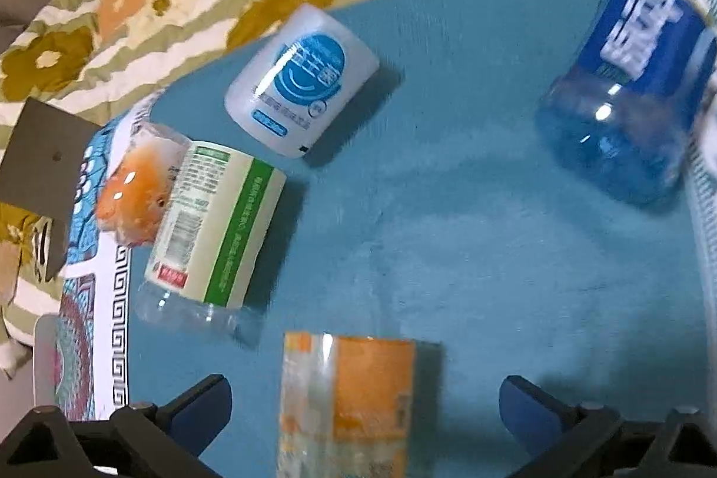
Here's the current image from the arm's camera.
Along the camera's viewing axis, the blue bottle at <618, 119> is 12.9 cm out.
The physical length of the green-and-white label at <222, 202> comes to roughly 8.0 cm.
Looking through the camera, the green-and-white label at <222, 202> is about 21.8 cm away.
